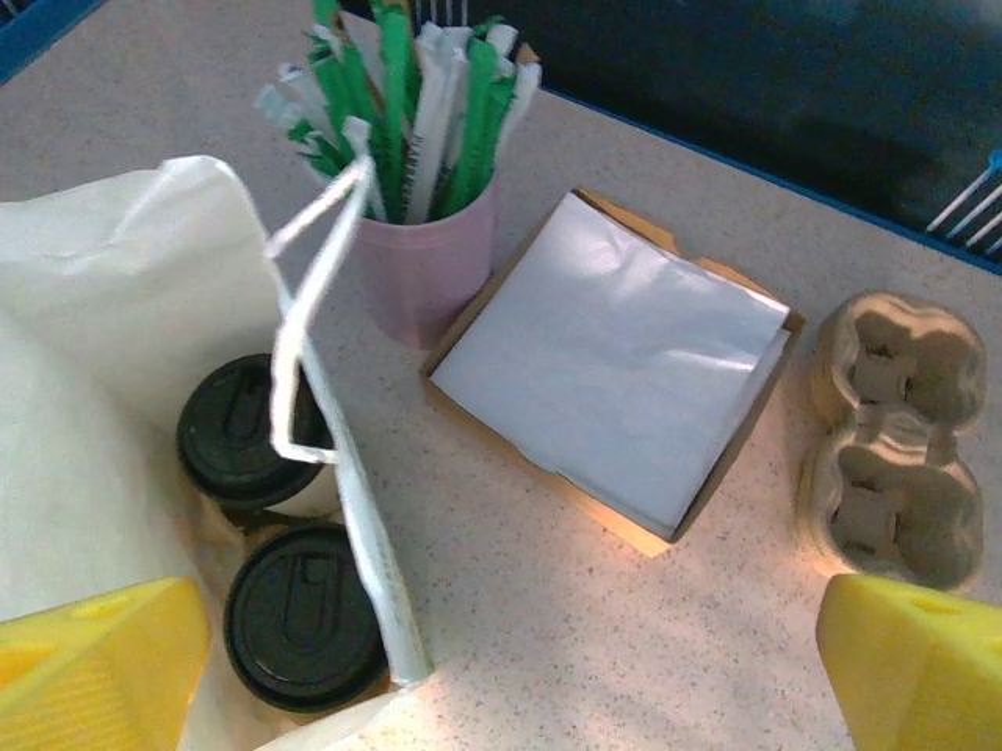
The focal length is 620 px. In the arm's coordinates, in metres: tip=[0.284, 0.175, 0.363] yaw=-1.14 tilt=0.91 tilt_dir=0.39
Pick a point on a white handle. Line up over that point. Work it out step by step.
White handle: pixel (288, 348)
Going straight down, the gripper lands at: (485, 663)
Error right in the image ≈ -0.048 m
Error up in the image ≈ 0.056 m
Image right, in the arm's axes = (cos(yaw), sin(yaw)) = (cos(-1.14), sin(-1.14)) = (0.418, -0.909)
Image up, in the arm's axes = (-sin(yaw), cos(yaw)) = (0.909, 0.418)
Move = error right × image right + error up × image up = -0.048 × (0.418, -0.909) + 0.056 × (0.909, 0.418) = (0.031, 0.067) m
Target = tip + move = (0.284, 0.175) + (0.031, 0.067) = (0.315, 0.242) m
Length of the move = √(0.031² + 0.067²) = 0.074 m
Lined up before moving (within 0.02 m)? 0.074 ≥ 0.02, so no
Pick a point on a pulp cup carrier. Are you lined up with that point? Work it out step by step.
Pulp cup carrier: pixel (893, 431)
Going straight down, the gripper lands at: (485, 663)
Error right in the image ≈ 0.271 m
Error up in the image ≈ 0.139 m
Image right, in the arm's axes = (cos(yaw), sin(yaw)) = (cos(-1.14), sin(-1.14)) = (0.418, -0.909)
Image up, in the arm's axes = (-sin(yaw), cos(yaw)) = (0.909, 0.418)
Move = error right × image right + error up × image up = 0.271 × (0.418, -0.909) + 0.139 × (0.909, 0.418) = (0.240, -0.188) m
Target = tip + move = (0.284, 0.175) + (0.240, -0.188) = (0.524, -0.013) m
Length of the move = √(0.240² + (-0.188)²) = 0.305 m
Lined up (within 0.02 m)? 0.305 ≥ 0.02, so no
